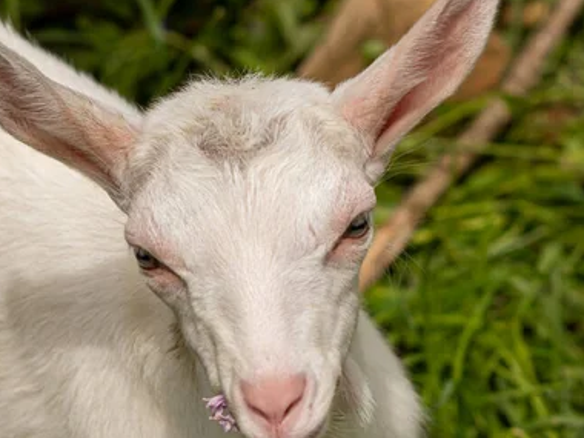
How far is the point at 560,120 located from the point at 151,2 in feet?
6.15

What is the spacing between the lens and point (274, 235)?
2826 millimetres

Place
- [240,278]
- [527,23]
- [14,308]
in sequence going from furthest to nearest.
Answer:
[527,23] → [14,308] → [240,278]

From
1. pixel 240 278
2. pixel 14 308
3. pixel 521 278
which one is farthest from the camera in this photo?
pixel 521 278

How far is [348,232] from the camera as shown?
2.94 meters

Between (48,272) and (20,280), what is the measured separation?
87 millimetres

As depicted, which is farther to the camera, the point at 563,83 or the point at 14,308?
the point at 563,83

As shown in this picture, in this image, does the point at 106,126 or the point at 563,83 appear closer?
the point at 106,126

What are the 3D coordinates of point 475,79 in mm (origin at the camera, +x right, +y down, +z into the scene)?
(785, -597, 5960)

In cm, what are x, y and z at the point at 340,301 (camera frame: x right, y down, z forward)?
(10, 18, 294)

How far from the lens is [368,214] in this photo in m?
2.99

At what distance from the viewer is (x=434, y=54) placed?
3174 millimetres

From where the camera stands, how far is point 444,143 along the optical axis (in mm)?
5688

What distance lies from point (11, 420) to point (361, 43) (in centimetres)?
270

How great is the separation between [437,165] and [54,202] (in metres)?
2.30

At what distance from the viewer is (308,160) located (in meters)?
2.94

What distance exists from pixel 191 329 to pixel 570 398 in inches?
84.8

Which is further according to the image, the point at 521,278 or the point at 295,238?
the point at 521,278

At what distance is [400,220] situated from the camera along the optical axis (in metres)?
5.36

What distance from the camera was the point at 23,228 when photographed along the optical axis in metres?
3.61

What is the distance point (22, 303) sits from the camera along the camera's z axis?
3600 millimetres

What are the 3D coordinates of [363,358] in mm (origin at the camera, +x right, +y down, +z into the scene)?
(177, 347, 3454)

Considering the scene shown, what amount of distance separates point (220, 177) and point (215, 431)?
713 mm
